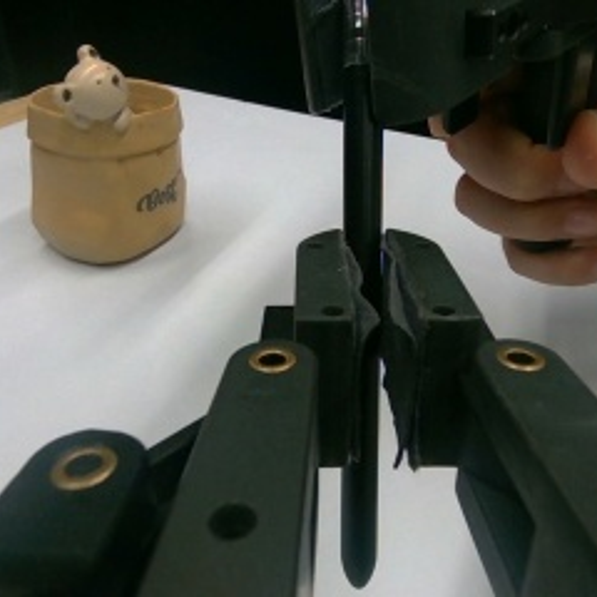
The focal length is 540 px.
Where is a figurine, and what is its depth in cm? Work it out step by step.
Location: (93, 93)
Endpoints: (73, 123), (117, 73)
Apparent size = sqrt((117 - 73)^2 + (123 - 73)^2) = 67 px
Real size ≈ 3.0 cm
Depth = focal length * real size / apparent size = 540 * 3.0 / 67 = 24.2 cm
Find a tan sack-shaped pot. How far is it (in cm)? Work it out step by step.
Location: (108, 172)
Endpoints: (33, 176), (179, 168)
Apparent size = sqrt((179 - 33)^2 + (176 - 168)^2) = 146 px
Real size ≈ 7.3 cm
Depth = focal length * real size / apparent size = 540 * 7.3 / 146 = 27.0 cm
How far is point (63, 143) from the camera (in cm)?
25.6
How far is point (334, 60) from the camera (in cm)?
10.7
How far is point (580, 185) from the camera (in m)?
0.16
